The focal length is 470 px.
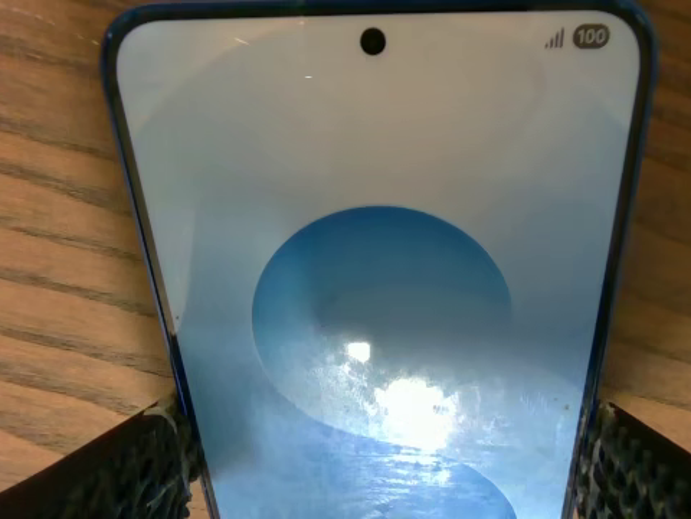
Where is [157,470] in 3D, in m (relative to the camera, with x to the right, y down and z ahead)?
(-0.033, 0.038, 0.087)

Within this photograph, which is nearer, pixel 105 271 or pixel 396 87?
pixel 396 87

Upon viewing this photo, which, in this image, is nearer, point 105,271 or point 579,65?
point 579,65

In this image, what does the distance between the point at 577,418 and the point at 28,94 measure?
105 mm

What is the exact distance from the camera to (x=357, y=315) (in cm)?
7.5

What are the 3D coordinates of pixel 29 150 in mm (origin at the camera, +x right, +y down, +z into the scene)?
(-50, -17, 80)

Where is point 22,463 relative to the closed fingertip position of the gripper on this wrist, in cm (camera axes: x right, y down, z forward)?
(-7.8, 1.0, 1.3)

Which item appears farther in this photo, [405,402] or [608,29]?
[405,402]

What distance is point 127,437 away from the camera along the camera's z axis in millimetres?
79

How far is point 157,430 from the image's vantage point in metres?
0.087

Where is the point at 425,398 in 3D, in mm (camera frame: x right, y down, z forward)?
(14, 24, 79)

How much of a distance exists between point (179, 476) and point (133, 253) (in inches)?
1.80

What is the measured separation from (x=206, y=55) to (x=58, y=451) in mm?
91

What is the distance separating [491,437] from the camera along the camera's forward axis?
0.267 feet

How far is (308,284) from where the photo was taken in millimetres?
74

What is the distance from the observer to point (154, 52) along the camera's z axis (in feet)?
0.215

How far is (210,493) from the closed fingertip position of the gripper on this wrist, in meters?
0.038

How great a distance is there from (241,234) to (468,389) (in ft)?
0.148

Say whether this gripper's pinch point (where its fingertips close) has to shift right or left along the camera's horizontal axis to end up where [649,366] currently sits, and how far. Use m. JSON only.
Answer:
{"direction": "right", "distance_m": 0.050}

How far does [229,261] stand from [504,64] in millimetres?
49

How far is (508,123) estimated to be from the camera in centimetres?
6.2

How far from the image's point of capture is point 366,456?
85mm

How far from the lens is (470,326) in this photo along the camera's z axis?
0.074 meters
